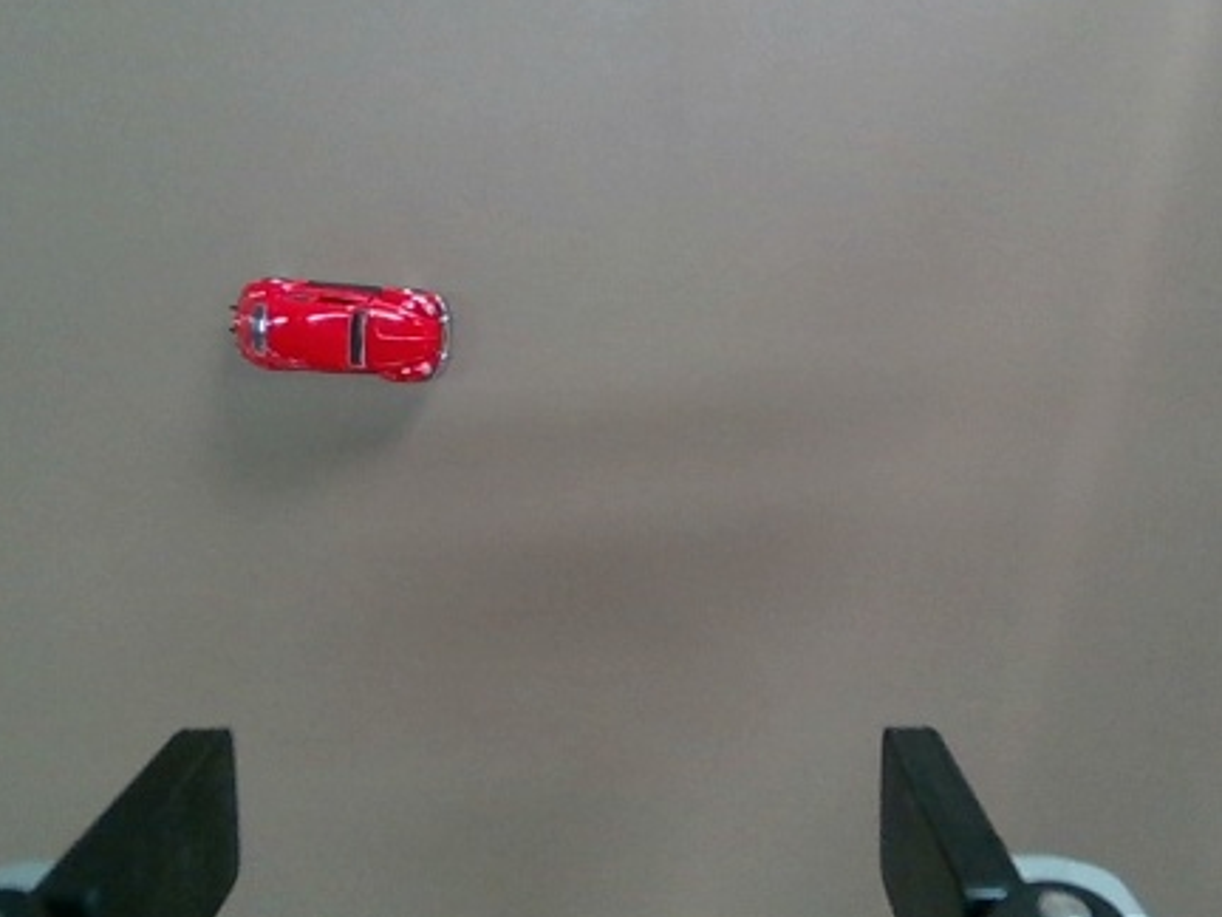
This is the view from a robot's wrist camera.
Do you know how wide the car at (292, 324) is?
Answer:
roughly 4.4 cm
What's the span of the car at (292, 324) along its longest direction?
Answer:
Estimated 10.6 cm.
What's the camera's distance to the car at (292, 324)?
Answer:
Roughly 53.5 cm.
